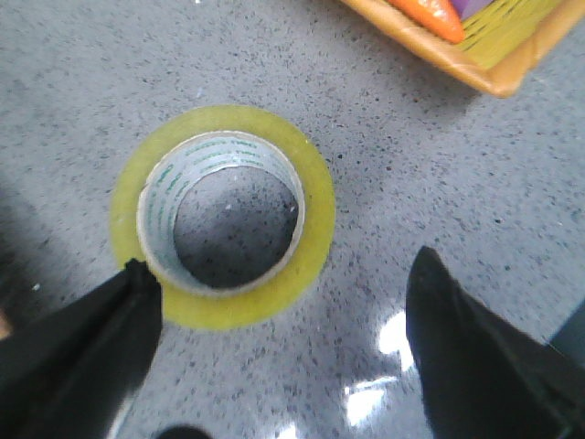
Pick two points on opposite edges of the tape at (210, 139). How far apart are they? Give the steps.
Physical span ≈ 11.0 cm
Edges: (152, 134), (297, 296)
Apparent span = √((297 - 152)² + (296 - 134)²) = 217 px
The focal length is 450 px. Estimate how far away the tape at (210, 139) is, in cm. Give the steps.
Depth = focal length · physical span / apparent span = 450 · 11.0 / 217 = 22.8 cm
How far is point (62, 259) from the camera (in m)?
0.265
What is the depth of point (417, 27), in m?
0.215
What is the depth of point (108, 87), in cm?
29.3
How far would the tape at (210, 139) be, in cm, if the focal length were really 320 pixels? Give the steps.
Depth = focal length · physical span / apparent span = 320 · 11.0 / 217 = 16.2 cm
